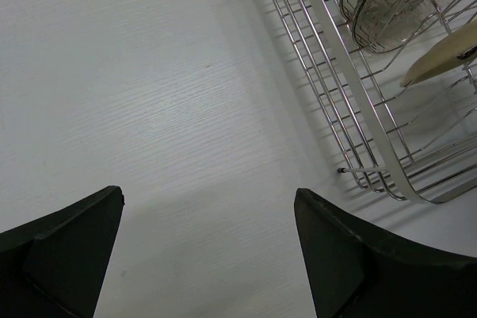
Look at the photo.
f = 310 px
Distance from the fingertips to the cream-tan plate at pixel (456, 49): 8.3 inches.
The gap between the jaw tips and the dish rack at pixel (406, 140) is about 11.1 inches.
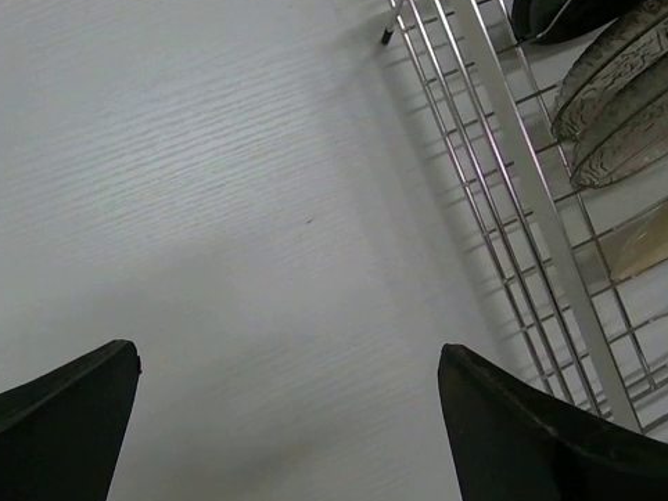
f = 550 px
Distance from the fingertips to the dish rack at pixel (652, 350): 12.2 inches.
